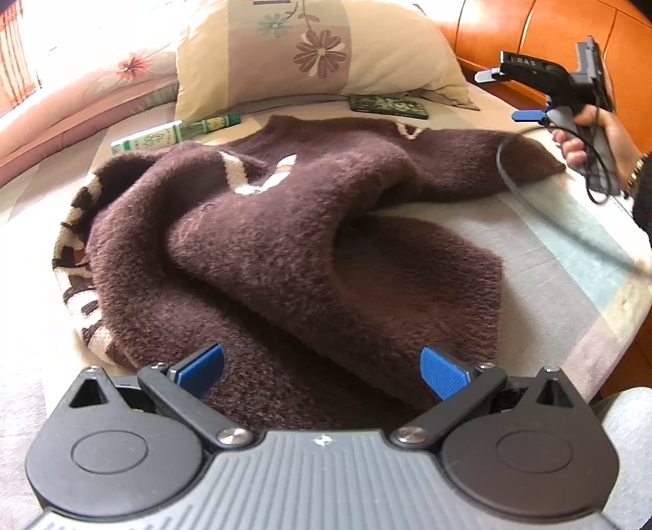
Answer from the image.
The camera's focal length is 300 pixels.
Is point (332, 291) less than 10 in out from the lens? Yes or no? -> Yes
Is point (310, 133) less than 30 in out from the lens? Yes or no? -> Yes
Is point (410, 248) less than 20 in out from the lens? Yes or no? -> Yes
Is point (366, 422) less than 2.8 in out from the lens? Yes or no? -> No
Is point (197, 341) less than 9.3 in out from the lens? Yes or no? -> Yes
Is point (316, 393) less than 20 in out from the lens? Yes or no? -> Yes
